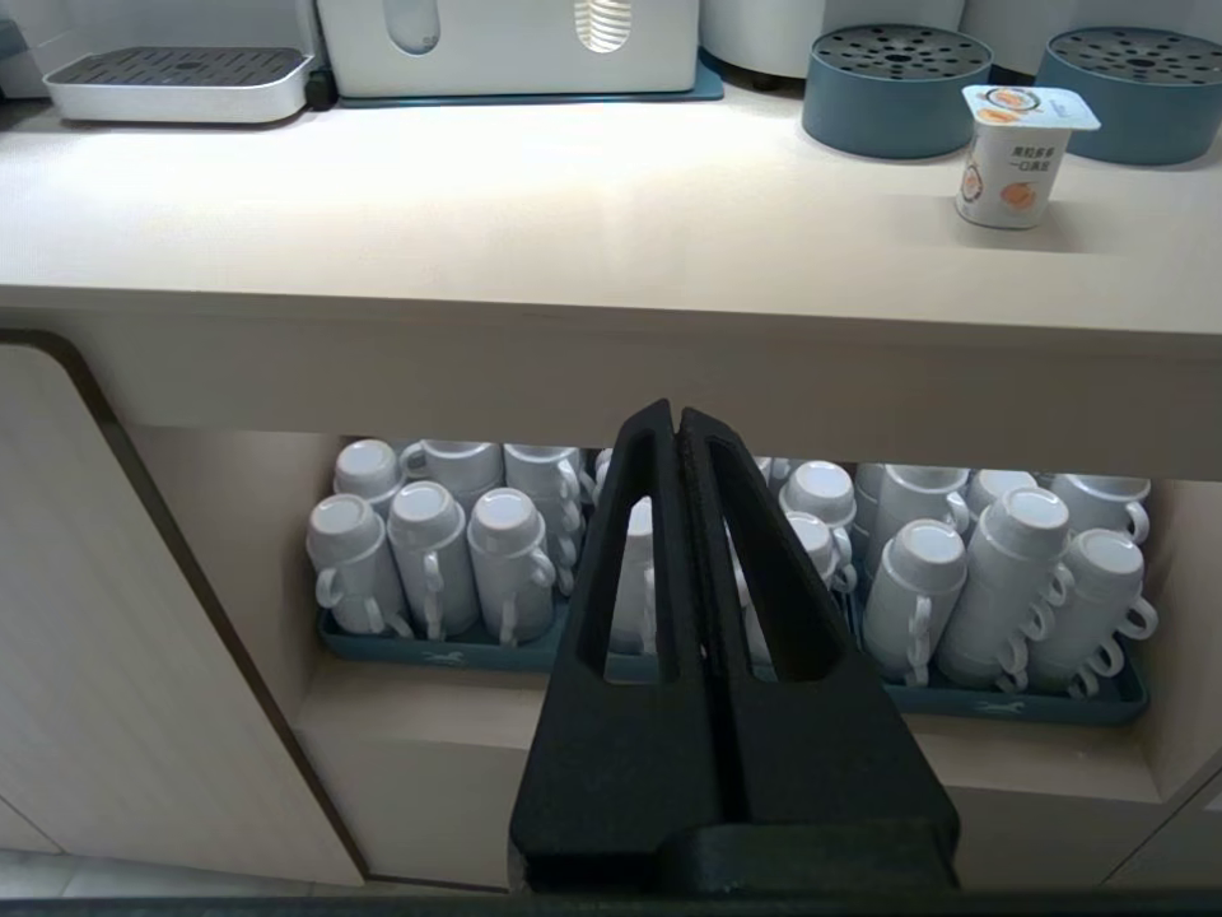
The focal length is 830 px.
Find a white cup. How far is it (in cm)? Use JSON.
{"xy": [345, 543], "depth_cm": 74.7}
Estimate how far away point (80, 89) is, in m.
0.601
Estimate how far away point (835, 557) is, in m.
0.748
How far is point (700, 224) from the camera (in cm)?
48.2
